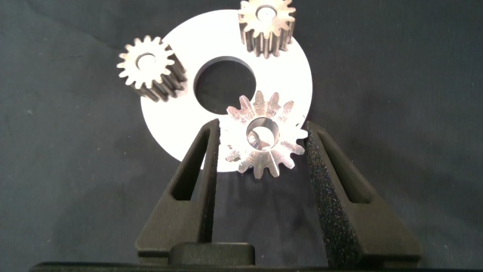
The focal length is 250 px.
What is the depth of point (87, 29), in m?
0.221
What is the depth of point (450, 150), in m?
0.184
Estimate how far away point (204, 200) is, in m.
0.075
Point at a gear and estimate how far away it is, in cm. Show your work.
Position in the image: (153, 71)
Endpoints: (135, 90), (170, 48)
Apparent size = √((170 − 135)² + (90 − 48)²) = 55 px
Physical size ≈ 3.9 cm
Distance = focal length × physical size ÷ apparent size = 250 × 3.9 ÷ 55 = 17.7 cm
